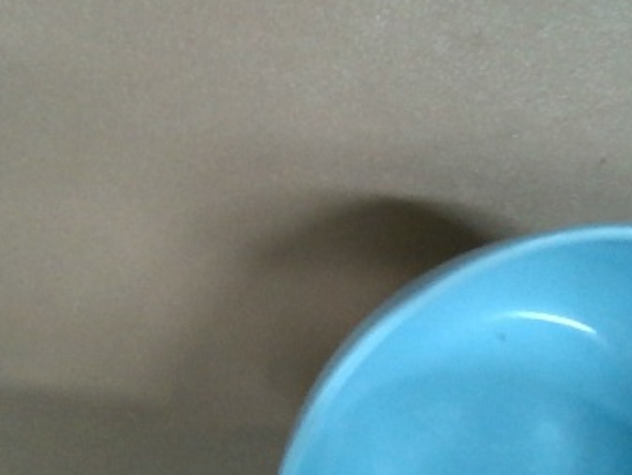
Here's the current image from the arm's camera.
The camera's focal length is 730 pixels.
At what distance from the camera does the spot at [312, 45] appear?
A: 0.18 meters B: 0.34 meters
A

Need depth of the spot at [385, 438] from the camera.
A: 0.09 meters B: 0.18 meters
B

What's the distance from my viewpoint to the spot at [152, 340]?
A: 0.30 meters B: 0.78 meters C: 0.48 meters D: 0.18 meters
D

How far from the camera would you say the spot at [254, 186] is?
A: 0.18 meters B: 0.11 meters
A

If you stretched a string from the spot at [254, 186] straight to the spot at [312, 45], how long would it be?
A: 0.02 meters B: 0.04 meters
B

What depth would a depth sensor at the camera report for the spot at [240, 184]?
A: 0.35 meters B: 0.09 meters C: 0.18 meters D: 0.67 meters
C

